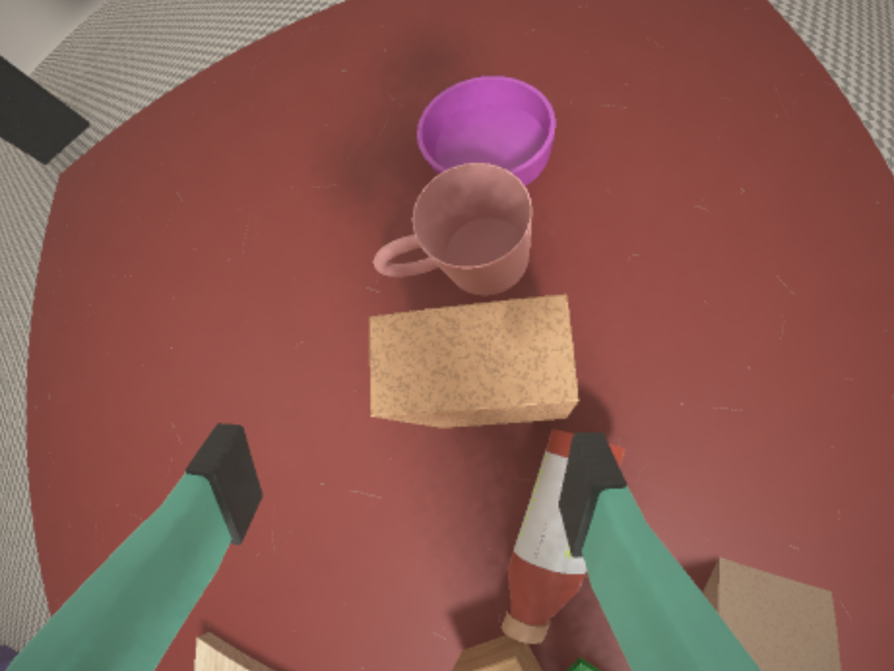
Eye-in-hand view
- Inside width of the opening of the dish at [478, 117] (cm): 10.7 cm
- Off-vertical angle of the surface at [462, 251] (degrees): 90 degrees
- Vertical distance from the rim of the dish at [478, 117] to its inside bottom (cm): 3.0 cm
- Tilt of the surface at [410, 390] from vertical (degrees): 90 degrees
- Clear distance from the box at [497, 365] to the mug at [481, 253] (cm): 4.5 cm
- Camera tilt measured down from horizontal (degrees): 71 degrees
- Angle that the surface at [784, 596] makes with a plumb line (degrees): 39 degrees
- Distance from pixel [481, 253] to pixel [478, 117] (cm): 13.9 cm
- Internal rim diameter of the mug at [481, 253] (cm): 7.6 cm
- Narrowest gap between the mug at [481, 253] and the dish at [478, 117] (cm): 1.3 cm
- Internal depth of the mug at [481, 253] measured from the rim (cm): 6.8 cm
